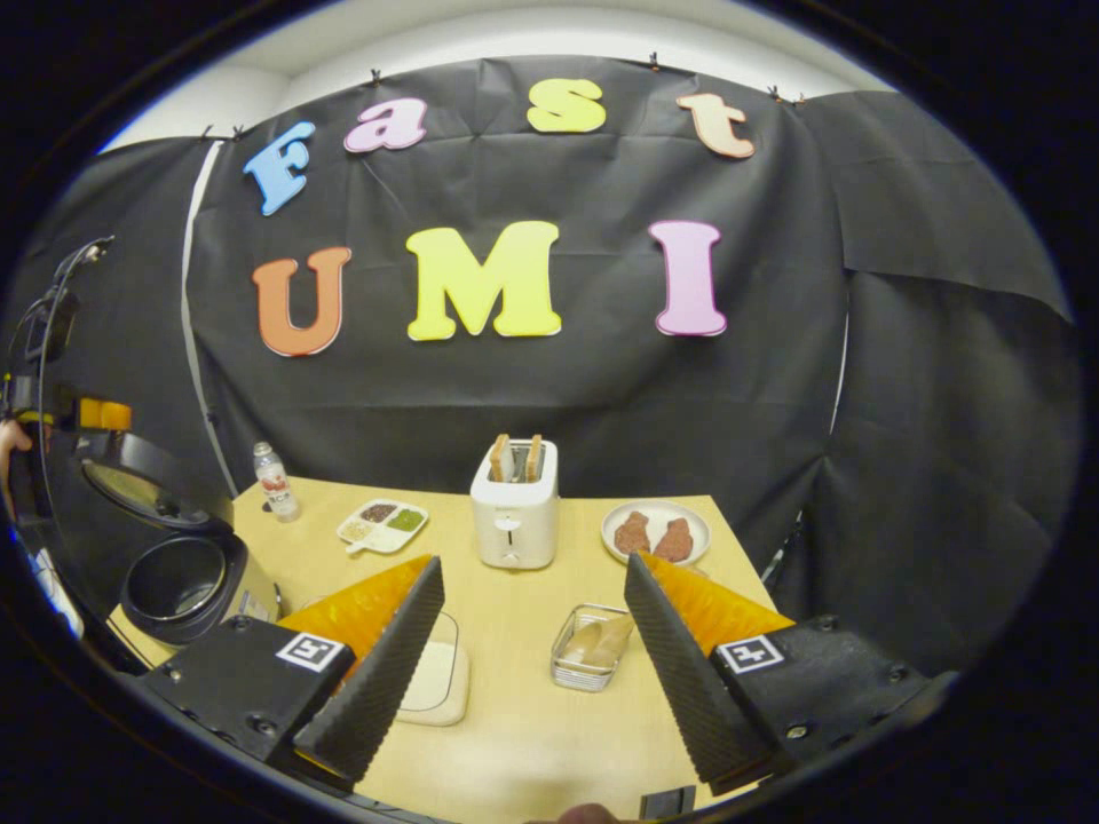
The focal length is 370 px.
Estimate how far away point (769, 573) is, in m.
0.94
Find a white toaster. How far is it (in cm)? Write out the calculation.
Pixel: (515, 505)
Endpoints: (473, 506), (557, 504)
Size in pixels = sqrt((557 - 473)**2 + (506 - 504)**2) = 84 px
Actual size ~ 12.1 cm
Depth = focal length * actual size / size in pixels = 370 * 12.1 / 84 = 53.3 cm
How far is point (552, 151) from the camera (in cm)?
65.0
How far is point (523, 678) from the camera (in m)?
0.34
